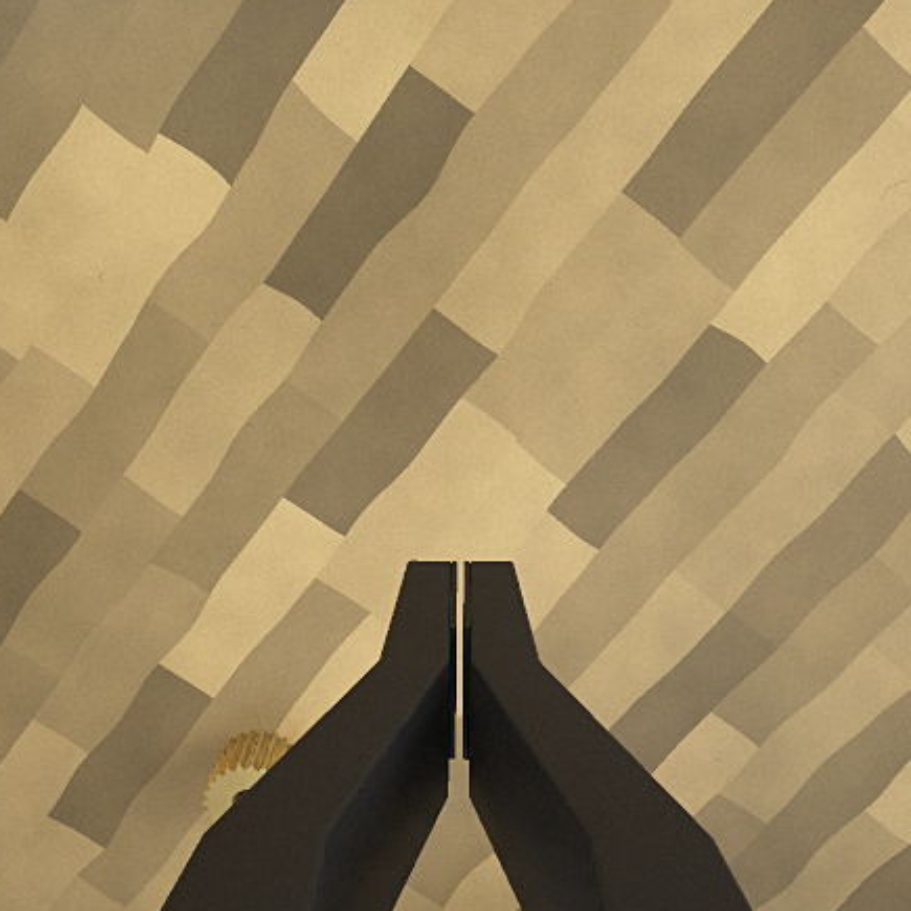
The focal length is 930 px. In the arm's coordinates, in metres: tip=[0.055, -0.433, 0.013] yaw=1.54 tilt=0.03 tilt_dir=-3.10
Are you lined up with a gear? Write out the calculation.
Gear: at (241, 769)
Going straight down, the gripper lands at: (462, 456)
Offset right in the image ≈ -0.057 m
Offset up in the image ≈ -0.081 m
Image right, in the arm's axes = (cos(yaw), sin(yaw)) = (cos(1.54), sin(1.54)) = (0.031, 1.000)
Image up, in the arm's axes = (-sin(yaw), cos(yaw)) = (-1.000, 0.031)
Move = offset right * image right + offset up * image up = -0.057 * (0.031, 1.000) + (-0.081) * (-1.000, 0.031) = (0.079, -0.060) m
New position = tip + move = (0.055, -0.433) + (0.079, -0.060) = (0.134, -0.493) m
Length of the move = sqrt(0.079^2 + (-0.060)^2) = 0.099 m
Lined up (within 0.02 m)? 0.099 >= 0.02, so no
